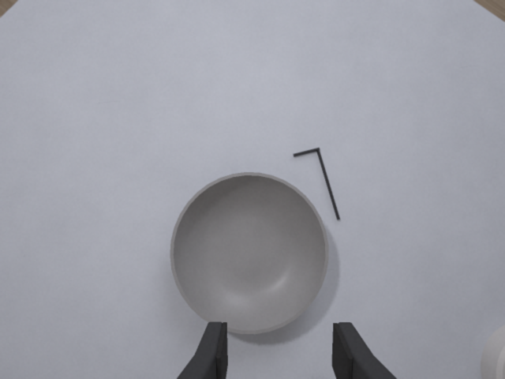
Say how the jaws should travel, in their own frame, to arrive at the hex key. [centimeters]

right by 5.7, up by 6.8, forward by 16.4

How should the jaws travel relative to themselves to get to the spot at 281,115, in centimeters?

right by 1.4, up by 12.9, forward by 18.2

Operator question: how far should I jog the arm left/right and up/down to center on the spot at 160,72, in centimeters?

left by 11.5, up by 17.5

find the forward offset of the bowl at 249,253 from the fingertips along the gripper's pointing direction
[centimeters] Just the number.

13.7

